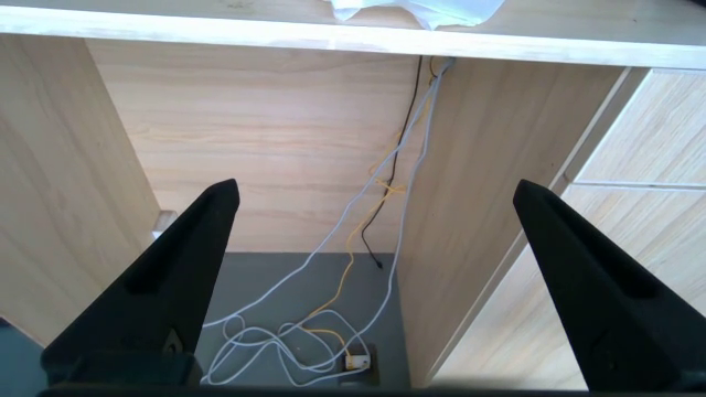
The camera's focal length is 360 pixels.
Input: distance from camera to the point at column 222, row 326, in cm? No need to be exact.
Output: 113cm or so.
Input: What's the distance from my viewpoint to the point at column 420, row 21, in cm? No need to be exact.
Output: It's 25cm away.
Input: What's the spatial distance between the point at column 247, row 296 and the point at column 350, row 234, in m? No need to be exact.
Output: 0.38m
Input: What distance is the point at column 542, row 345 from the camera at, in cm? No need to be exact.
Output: Close to 70cm.
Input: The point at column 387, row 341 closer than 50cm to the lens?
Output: no
